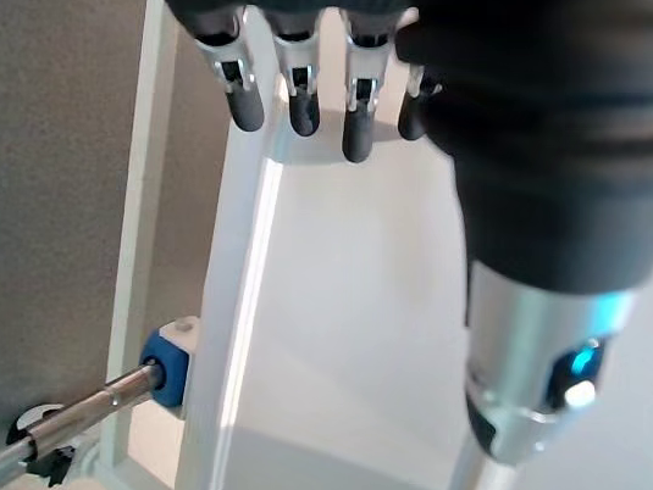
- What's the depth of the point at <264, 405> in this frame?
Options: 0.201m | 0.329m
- 0.201m
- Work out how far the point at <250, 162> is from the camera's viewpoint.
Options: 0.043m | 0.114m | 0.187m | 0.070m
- 0.187m
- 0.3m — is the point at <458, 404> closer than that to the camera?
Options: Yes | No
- Yes
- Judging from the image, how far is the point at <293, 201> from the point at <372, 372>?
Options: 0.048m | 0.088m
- 0.088m
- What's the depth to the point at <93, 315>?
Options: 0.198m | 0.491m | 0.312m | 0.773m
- 0.491m
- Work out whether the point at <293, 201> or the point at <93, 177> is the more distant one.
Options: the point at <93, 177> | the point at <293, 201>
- the point at <93, 177>
